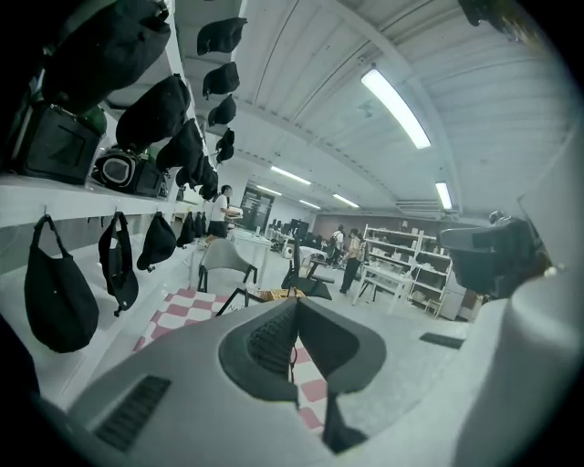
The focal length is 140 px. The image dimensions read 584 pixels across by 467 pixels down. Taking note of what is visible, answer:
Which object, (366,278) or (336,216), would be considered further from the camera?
(336,216)

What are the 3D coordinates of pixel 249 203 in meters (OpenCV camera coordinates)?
(-1.508, -0.938, 4.504)

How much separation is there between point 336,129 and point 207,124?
202.9 cm

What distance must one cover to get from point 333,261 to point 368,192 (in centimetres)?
248.6

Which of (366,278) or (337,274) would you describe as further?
(337,274)

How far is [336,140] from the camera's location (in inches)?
86.66

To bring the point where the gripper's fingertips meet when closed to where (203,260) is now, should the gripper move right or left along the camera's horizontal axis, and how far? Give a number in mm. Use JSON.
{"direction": "left", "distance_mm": 721}

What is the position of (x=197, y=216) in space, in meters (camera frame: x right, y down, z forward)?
(-0.837, -0.128, 1.051)

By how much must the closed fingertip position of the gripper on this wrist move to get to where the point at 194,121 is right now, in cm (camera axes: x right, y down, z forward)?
(-45.1, -54.5, 32.6)

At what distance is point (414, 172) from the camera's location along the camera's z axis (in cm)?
215.6

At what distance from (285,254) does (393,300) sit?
11.186 feet

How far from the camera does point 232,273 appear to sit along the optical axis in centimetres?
231.3

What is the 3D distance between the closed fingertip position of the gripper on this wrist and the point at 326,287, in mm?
1746

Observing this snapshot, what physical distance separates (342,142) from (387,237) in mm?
3262

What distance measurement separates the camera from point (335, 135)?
6.827ft

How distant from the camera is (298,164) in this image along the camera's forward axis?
11.677 feet

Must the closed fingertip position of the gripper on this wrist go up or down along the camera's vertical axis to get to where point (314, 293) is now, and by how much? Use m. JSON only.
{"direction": "down", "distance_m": 0.575}

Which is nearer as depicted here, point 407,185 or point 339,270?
point 407,185

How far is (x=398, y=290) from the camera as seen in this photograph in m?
1.660

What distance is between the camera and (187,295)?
505 mm

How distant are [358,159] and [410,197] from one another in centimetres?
214.6

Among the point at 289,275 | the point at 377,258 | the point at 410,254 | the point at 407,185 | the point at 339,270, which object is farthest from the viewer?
the point at 339,270

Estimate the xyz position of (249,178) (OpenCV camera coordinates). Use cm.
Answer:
(-147.3, -176.7, 428.6)

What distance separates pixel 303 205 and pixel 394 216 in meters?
3.163

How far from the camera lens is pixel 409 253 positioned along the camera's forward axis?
10.571 ft

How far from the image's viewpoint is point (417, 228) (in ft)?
10.555

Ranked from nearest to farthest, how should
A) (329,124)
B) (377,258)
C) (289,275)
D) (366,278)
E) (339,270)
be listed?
(289,275) → (329,124) → (366,278) → (377,258) → (339,270)
